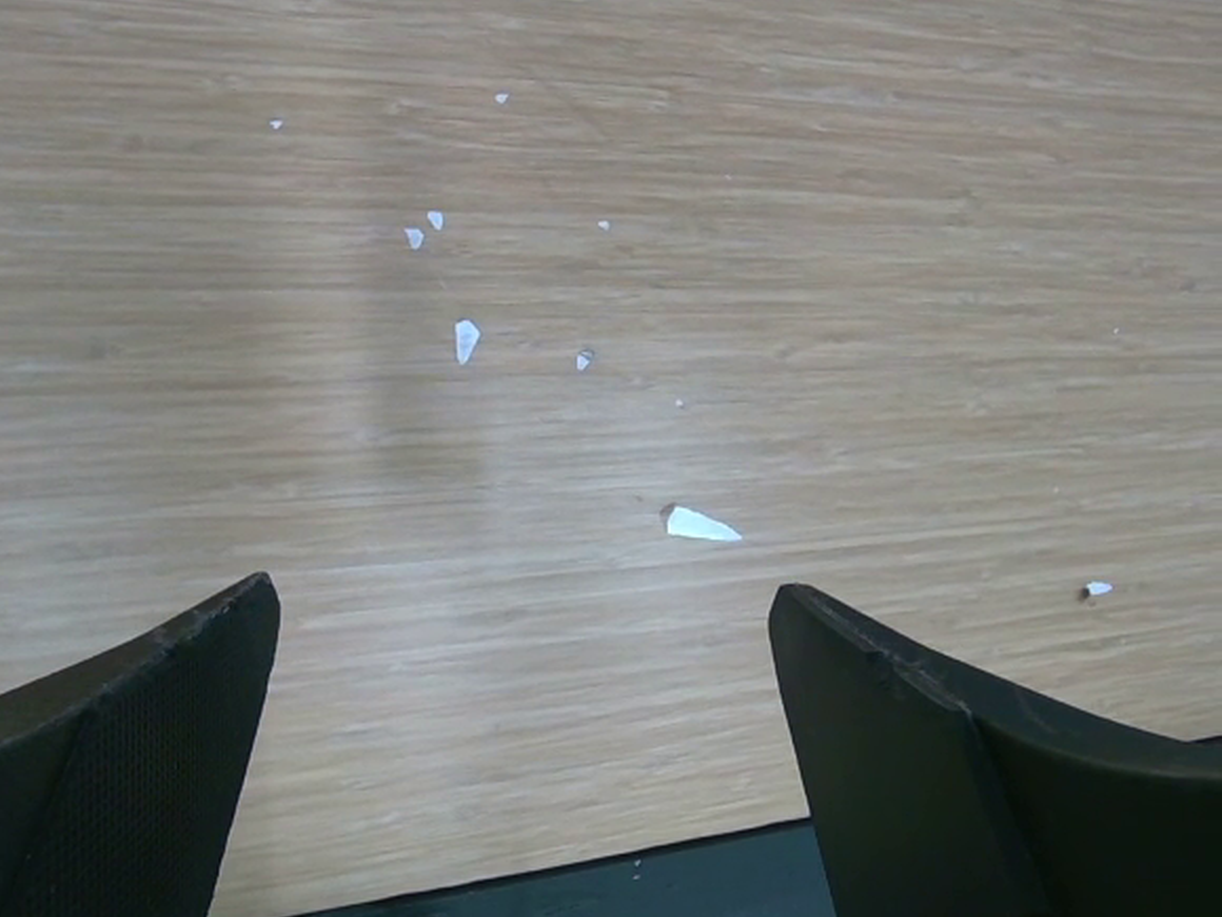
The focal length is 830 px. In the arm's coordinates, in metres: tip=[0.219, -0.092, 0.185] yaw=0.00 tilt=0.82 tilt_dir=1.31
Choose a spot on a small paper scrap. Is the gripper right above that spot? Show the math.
Small paper scrap: at (690, 523)
Spot straight below the gripper: (413, 503)
Error right in the image ≈ 0.115 m
Error up in the image ≈ -0.013 m
Image right, in the arm's axes = (cos(yaw), sin(yaw)) = (cos(0.00), sin(0.00)) = (1.000, 0.000)
Image up, in the arm's axes = (-sin(yaw), cos(yaw)) = (0.000, 1.000)
Move = error right × image right + error up × image up = 0.115 × (1.000, 0.000) + (-0.013) × (0.000, 1.000) = (0.115, -0.013) m
Target = tip + move = (0.219, -0.092) + (0.115, -0.013) = (0.334, -0.105) m
Length of the move = √(0.115² + (-0.013)²) = 0.116 m
Lined up (within 0.02 m)? 0.116 ≥ 0.02, so no
